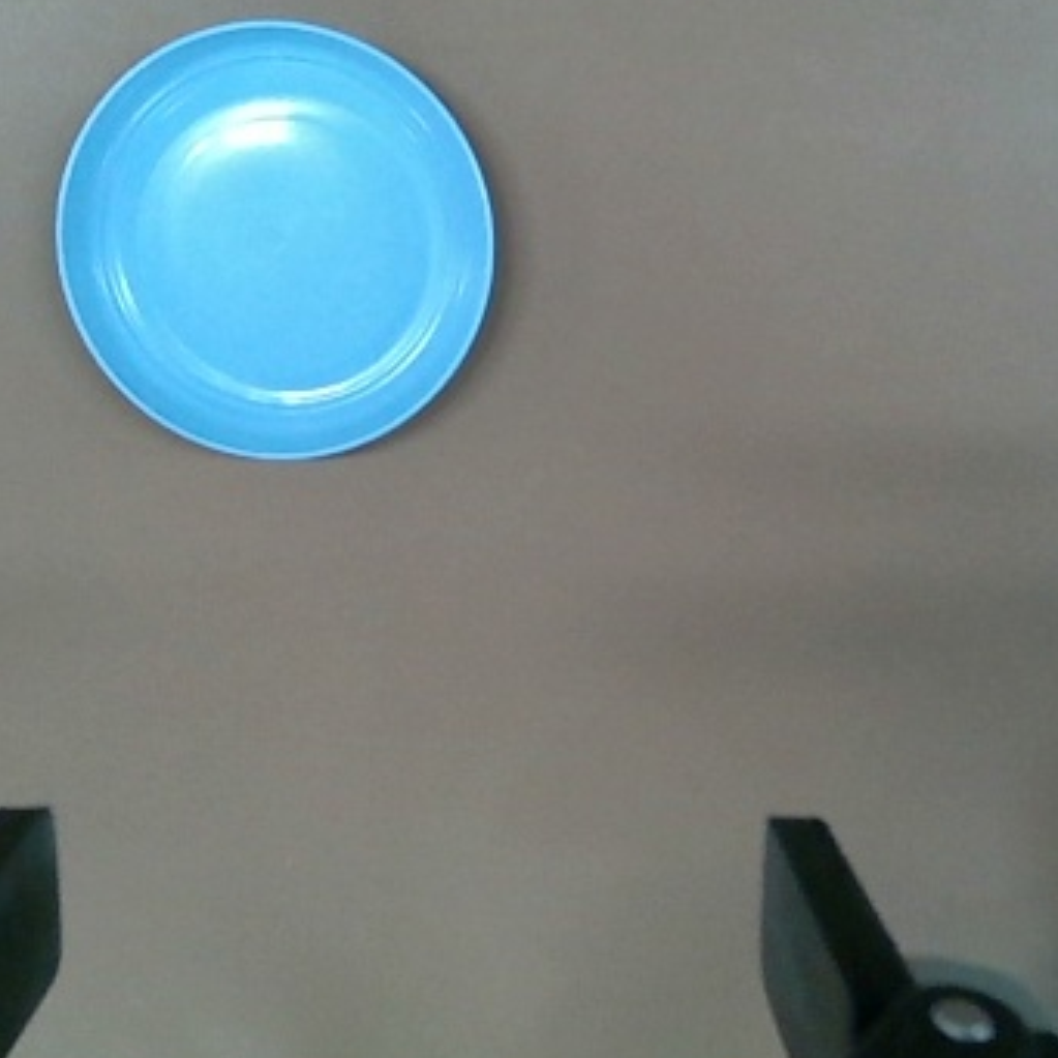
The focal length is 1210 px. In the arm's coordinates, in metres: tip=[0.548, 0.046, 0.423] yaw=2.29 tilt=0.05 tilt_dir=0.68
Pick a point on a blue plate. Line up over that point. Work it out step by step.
Blue plate: pixel (277, 215)
Spot straight below the gripper: (472, 384)
Offset right in the image ≈ -0.090 m
Offset up in the image ≈ 0.081 m
Image right, in the arm's axes = (cos(yaw), sin(yaw)) = (cos(2.29), sin(2.29)) = (-0.659, 0.752)
Image up, in the arm's axes = (-sin(yaw), cos(yaw)) = (-0.752, -0.659)
Move = offset right · image right + offset up · image up = -0.090 · (-0.659, 0.752) + 0.081 · (-0.752, -0.659) = (-0.002, -0.121) m
New position = tip + move = (0.548, 0.046) + (-0.002, -0.121) = (0.546, -0.075) m
Distance to move = √((-0.002)² + (-0.121)²) = 0.121 m
Already lined up (within 0.02 m)? 0.121 ≥ 0.02, so no
